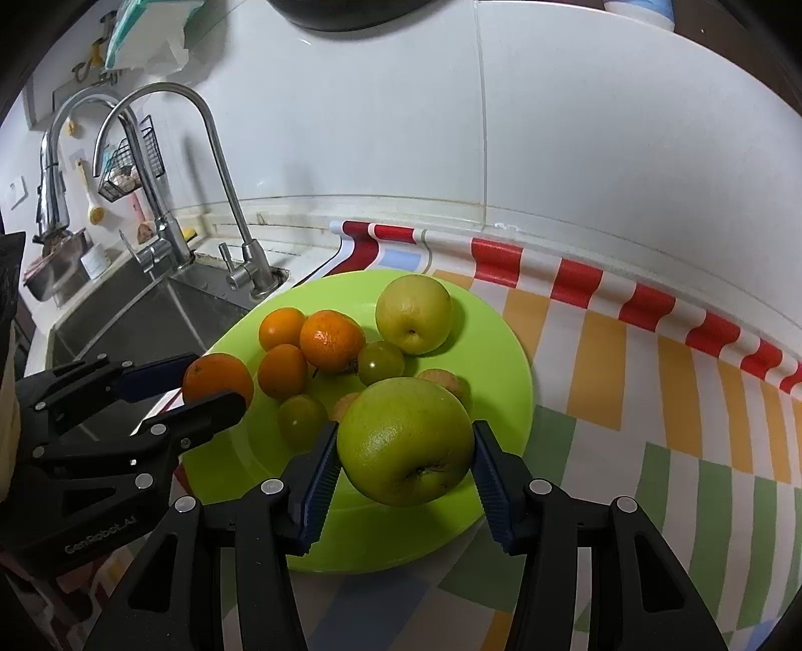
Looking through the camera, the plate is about 114 mm away.
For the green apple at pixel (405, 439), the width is 45 mm.
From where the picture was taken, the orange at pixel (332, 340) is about 174 mm away.
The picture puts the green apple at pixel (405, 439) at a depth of 89 mm.
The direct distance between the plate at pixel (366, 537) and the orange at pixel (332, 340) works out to 108 mm.
